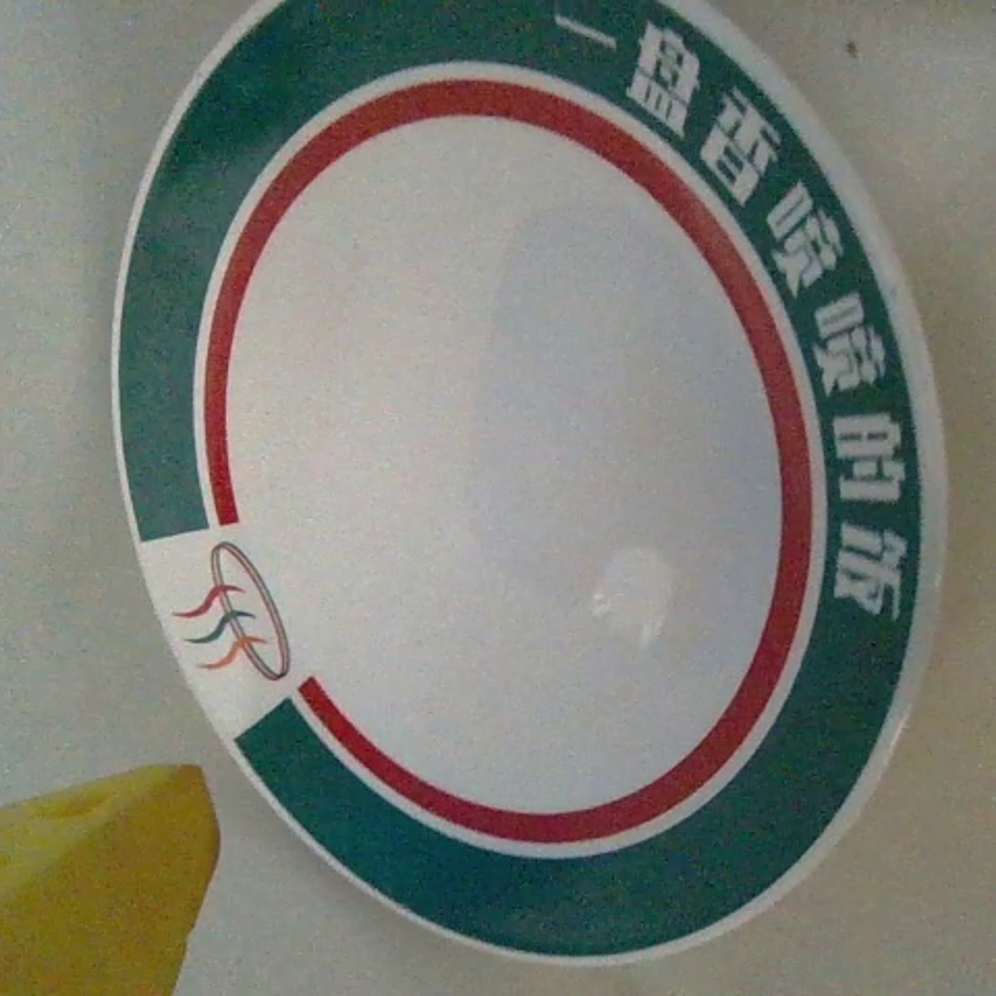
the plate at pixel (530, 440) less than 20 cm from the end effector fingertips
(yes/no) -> yes
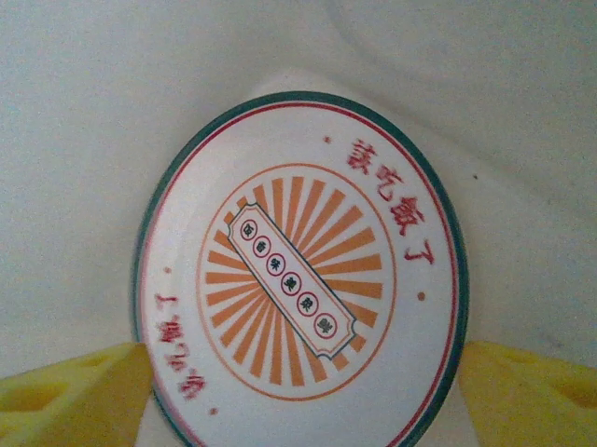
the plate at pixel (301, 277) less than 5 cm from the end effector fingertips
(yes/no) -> no
